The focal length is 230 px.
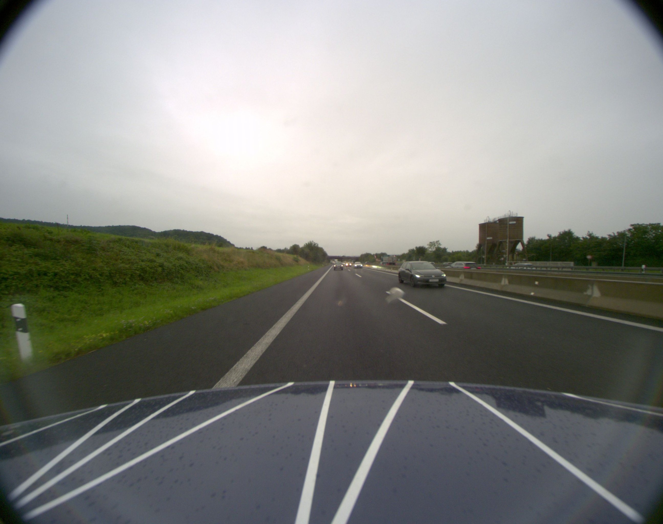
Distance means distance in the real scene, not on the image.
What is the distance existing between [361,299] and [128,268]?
34.2 ft

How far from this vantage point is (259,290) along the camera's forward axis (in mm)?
14104

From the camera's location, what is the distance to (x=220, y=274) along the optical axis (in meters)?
17.3

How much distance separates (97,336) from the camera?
5.21m

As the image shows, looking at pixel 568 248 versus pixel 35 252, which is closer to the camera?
pixel 35 252

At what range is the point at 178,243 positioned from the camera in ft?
56.4

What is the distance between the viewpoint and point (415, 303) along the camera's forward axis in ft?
29.2

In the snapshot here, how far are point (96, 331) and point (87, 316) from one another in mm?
2081

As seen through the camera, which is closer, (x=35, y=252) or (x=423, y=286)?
(x=35, y=252)

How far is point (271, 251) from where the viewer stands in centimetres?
4263

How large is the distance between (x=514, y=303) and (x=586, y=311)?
180cm

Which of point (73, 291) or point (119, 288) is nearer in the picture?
point (73, 291)

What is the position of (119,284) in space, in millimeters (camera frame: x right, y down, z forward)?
(-8815, 814, 9614)

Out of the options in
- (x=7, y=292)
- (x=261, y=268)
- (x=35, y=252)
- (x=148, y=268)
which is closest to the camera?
(x=7, y=292)

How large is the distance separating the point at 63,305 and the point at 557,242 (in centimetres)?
10389

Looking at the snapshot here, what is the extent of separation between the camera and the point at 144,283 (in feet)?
36.5

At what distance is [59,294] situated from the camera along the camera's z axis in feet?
25.2

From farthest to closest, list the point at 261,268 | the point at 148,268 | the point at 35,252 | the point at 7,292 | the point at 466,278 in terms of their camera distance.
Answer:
the point at 261,268, the point at 466,278, the point at 148,268, the point at 35,252, the point at 7,292

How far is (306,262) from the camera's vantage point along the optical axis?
69.9m

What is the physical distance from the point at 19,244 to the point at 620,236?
88359mm

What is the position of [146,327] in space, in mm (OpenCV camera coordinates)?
(-4809, 1632, 6021)

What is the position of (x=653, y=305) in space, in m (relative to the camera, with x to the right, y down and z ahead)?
(7.53, 0.95, 5.48)

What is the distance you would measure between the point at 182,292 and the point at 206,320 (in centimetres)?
624
